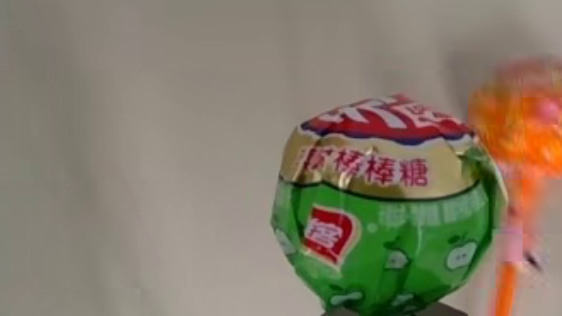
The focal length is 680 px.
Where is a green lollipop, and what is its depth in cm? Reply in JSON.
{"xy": [388, 214], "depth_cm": 7.8}
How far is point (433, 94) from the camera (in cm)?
16.3
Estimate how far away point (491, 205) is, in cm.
8.5
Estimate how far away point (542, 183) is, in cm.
15.6
